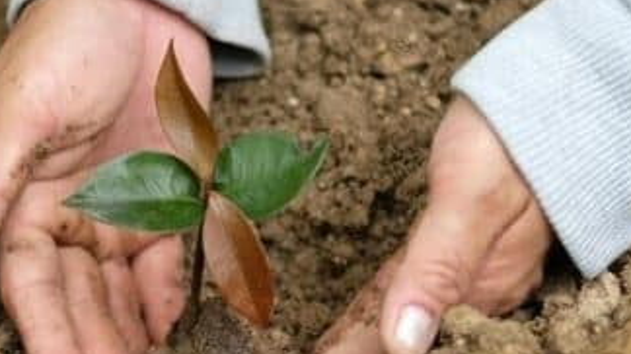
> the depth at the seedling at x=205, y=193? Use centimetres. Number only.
91.2
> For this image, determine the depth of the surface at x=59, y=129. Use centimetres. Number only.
100.0
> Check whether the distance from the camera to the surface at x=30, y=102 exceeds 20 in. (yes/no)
Yes.
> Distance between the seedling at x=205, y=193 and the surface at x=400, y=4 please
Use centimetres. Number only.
22.9
